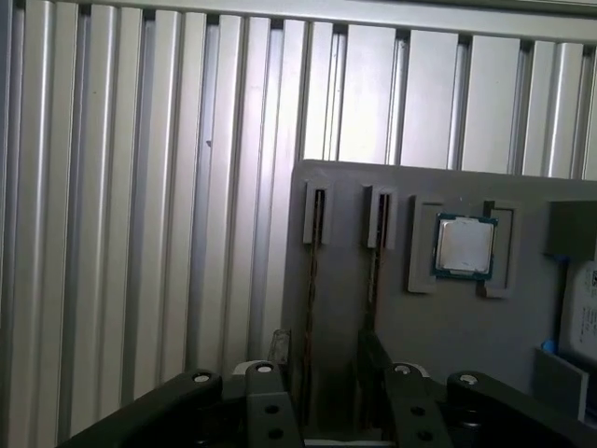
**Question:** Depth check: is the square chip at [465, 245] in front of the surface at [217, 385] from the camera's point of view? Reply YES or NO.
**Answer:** NO

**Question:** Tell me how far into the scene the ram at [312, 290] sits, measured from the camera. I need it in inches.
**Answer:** 8.8 in

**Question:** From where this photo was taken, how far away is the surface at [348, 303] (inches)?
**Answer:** 8.9 in

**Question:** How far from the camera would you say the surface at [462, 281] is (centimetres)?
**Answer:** 22.7 cm

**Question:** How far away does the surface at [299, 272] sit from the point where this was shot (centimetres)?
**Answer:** 22.7 cm

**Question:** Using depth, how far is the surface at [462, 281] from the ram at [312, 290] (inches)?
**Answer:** 3.6 in

